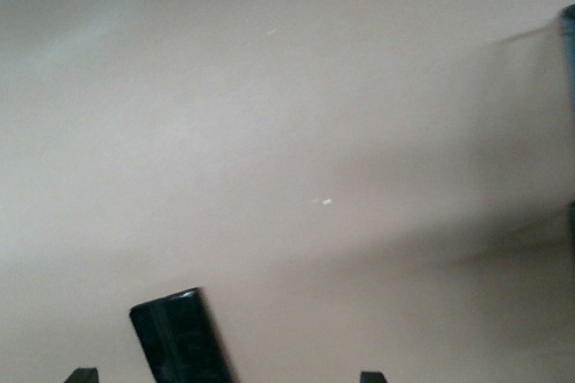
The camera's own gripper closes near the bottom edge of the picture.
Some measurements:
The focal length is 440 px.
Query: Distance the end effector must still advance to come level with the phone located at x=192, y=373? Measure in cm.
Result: 23.2 centimeters
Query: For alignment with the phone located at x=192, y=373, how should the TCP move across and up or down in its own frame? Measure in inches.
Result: left: 2.0 inches, down: 4.2 inches
